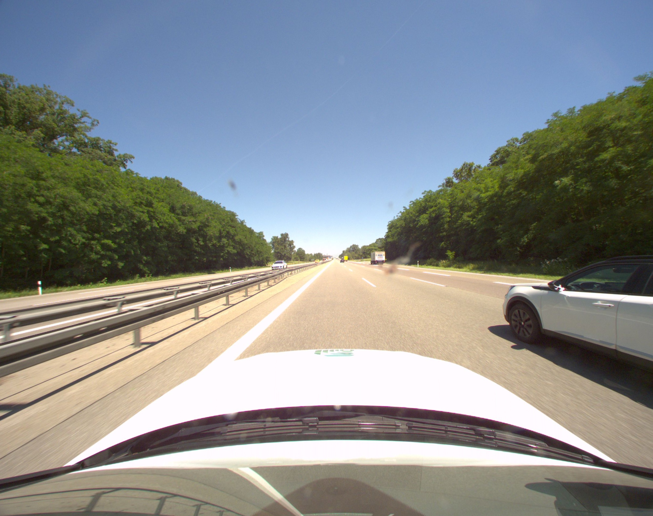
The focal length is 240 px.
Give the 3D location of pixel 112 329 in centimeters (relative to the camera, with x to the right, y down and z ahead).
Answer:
(-321, 106, 359)

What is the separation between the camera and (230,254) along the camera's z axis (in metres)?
64.3

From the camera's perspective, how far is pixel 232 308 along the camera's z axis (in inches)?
311

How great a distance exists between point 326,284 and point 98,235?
28.3 meters

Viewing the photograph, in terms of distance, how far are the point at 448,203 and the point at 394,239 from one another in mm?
34462

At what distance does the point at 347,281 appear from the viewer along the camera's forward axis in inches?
653

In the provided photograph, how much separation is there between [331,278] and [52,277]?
2962 centimetres

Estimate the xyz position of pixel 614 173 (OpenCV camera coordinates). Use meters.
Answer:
(21.80, -6.31, 18.83)

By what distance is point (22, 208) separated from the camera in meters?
20.2

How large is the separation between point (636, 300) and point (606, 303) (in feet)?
0.92

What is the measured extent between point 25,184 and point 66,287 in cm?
1103

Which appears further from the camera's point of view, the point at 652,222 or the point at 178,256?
the point at 178,256

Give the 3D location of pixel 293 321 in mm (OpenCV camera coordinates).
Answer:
(-946, 1607, 6095)

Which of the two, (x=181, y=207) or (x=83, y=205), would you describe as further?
(x=181, y=207)

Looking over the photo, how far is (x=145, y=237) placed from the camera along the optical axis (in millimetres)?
34199

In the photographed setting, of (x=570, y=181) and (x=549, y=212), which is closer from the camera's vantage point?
(x=570, y=181)

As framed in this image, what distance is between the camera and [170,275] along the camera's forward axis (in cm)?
3857

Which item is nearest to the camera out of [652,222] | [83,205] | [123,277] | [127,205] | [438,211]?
[652,222]

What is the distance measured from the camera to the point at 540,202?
77.0 ft

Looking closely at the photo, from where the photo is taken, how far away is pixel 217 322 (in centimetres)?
611

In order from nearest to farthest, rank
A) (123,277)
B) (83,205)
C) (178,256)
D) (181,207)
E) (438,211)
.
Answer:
(83,205)
(123,277)
(181,207)
(178,256)
(438,211)

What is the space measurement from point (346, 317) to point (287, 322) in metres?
1.51

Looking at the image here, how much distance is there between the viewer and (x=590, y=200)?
19.8 m
